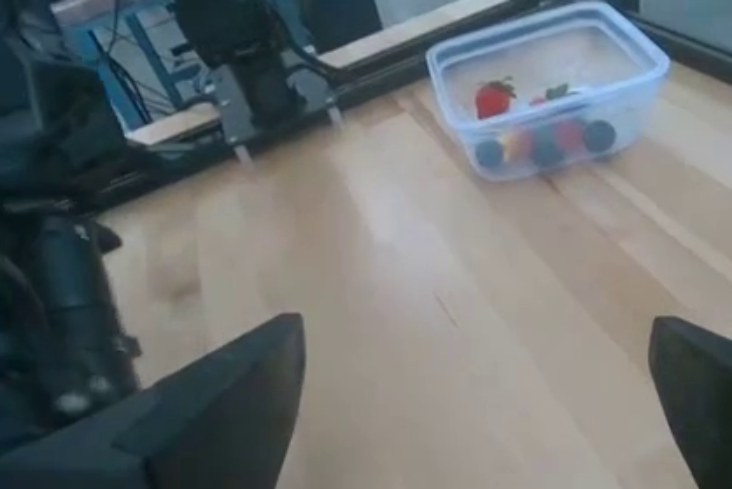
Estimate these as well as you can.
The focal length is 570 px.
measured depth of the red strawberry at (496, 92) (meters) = 0.517
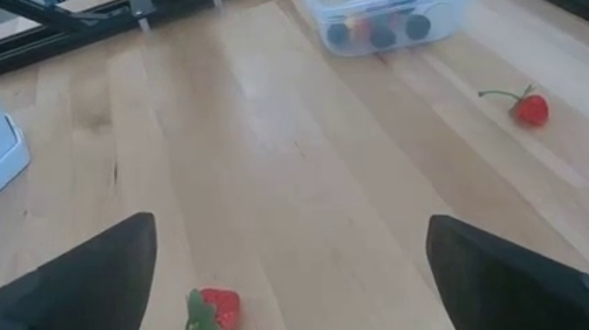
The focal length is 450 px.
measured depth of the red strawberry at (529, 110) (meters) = 0.352
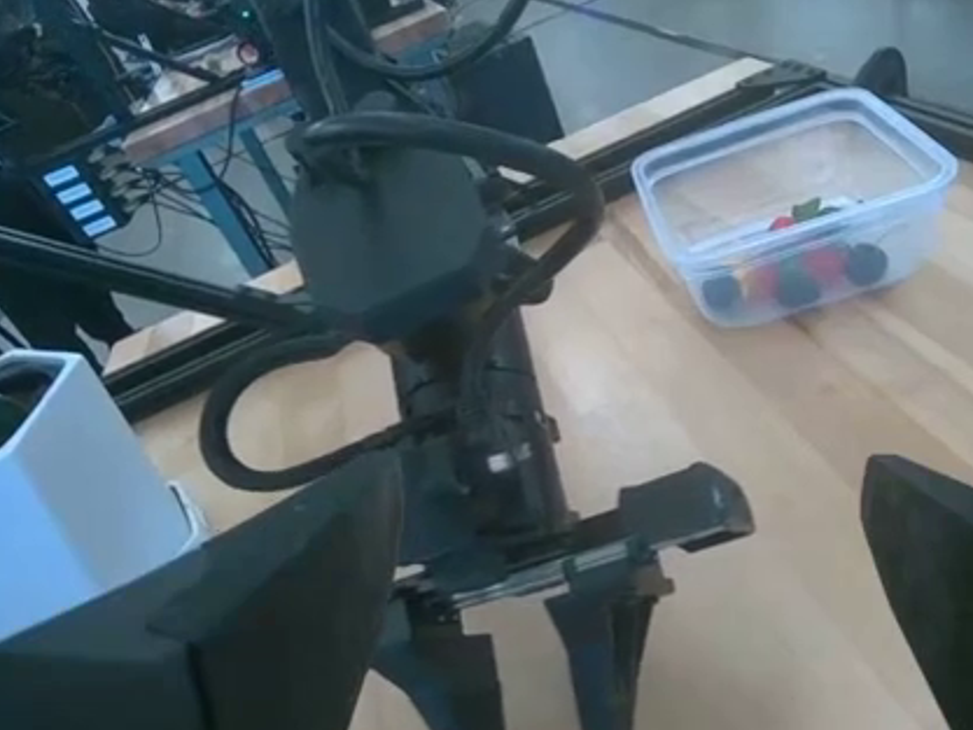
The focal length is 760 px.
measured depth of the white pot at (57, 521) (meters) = 0.362
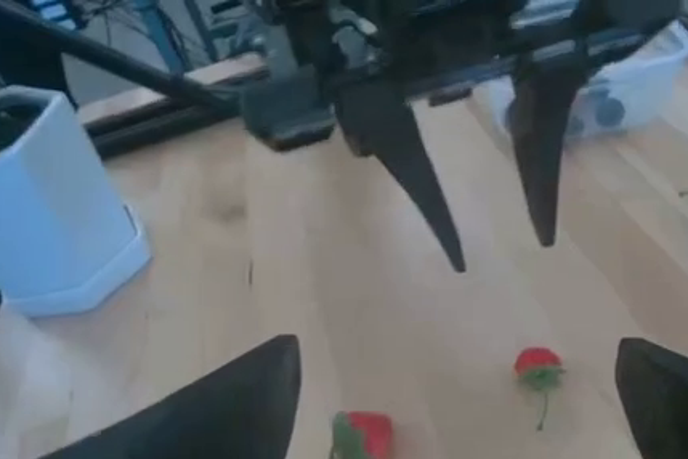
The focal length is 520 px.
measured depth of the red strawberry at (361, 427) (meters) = 0.274
